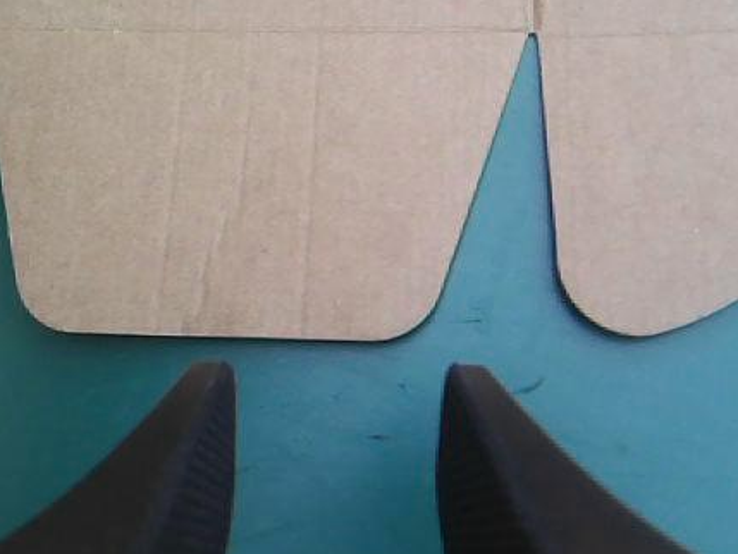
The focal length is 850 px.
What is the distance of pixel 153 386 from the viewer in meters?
0.254

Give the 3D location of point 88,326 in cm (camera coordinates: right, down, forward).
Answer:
(-8.3, 1.5, 25.2)

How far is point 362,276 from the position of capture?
25.3cm

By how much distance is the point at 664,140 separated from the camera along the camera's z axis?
10.05 inches

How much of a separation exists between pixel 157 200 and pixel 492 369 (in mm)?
113

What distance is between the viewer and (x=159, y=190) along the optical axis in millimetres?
260

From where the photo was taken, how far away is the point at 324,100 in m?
0.266

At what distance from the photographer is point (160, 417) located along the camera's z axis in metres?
0.101

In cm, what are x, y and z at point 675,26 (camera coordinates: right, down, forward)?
(9.4, -7.7, 26.3)

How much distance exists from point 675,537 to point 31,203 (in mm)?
207

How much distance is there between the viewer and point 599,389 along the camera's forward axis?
0.245 meters

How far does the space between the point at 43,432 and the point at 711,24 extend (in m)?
0.237

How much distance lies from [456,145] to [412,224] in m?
0.029

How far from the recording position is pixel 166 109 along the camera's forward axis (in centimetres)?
26.6

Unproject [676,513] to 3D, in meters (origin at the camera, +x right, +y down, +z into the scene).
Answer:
(0.081, 0.062, 0.237)

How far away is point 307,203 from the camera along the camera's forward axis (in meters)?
0.258

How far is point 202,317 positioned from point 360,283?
1.89 inches

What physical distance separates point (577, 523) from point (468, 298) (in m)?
0.171
